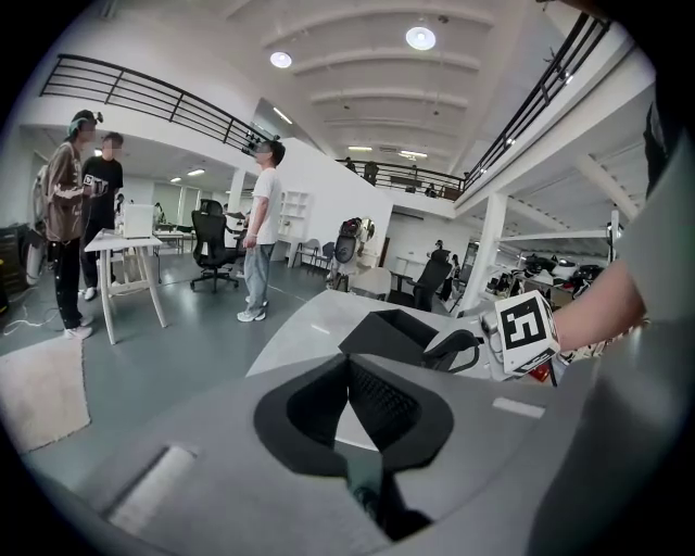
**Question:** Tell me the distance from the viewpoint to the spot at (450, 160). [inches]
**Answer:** about 245.6 in

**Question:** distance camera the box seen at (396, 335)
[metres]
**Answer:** about 0.339 m

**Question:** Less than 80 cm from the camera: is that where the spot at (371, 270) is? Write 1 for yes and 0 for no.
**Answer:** 0

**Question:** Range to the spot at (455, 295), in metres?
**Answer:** about 3.935 m

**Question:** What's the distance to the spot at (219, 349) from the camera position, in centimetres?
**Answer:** about 105.7 cm

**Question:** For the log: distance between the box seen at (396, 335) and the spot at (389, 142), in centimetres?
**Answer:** about 906.5 cm

